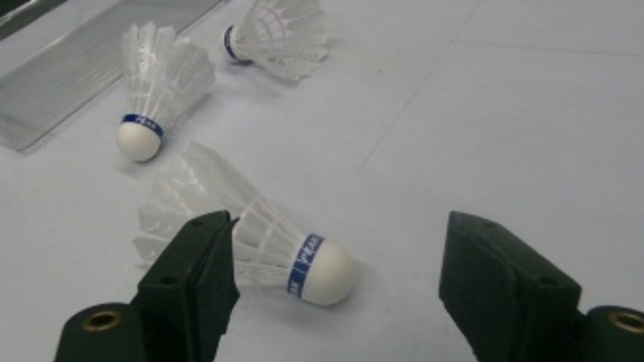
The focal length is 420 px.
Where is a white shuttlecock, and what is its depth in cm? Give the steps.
Pixel: (167, 64)
Endpoints: (128, 91), (205, 94)
Size in pixels = √((205 - 128)² + (94 - 91)²) = 77 px
True size ≈ 5.0 cm
Distance from the camera = focal length × true size / size in pixels = 420 × 5.0 / 77 = 27.3 cm
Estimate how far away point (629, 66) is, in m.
0.22
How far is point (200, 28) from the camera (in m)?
0.38
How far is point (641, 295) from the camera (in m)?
0.15
